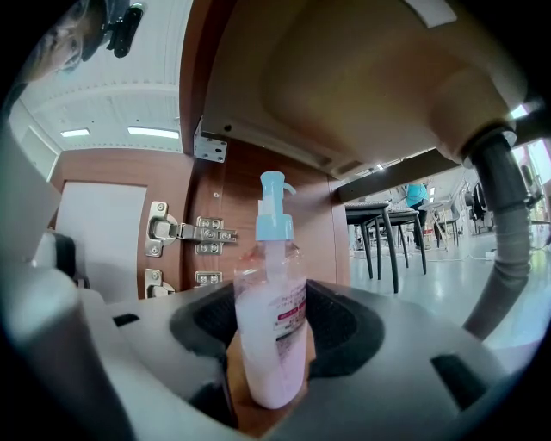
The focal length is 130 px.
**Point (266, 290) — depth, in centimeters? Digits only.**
6.9

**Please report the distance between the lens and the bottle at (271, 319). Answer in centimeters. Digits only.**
6.7

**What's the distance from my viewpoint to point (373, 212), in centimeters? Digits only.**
48.7

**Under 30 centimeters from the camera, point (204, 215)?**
Yes.

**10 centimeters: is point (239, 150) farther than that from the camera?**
Yes.

